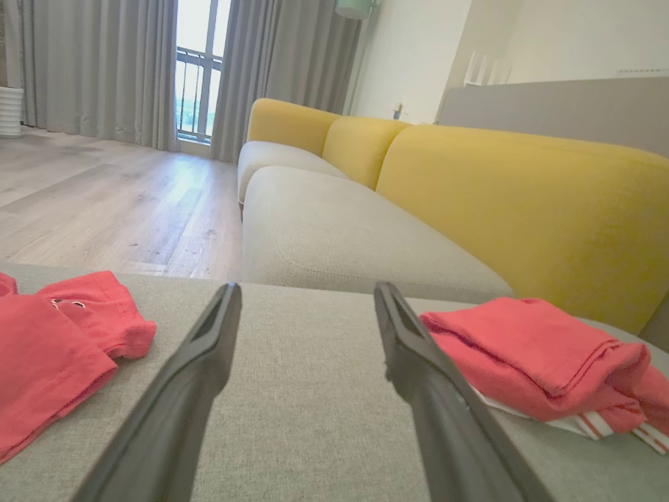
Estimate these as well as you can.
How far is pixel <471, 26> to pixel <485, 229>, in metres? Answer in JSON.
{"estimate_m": 1.35}
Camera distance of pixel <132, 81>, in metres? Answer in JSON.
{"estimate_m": 3.02}
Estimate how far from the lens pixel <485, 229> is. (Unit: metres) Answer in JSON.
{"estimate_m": 0.96}
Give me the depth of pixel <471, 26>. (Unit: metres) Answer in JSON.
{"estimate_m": 1.75}
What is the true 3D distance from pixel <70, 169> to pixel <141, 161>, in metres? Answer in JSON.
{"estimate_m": 0.68}
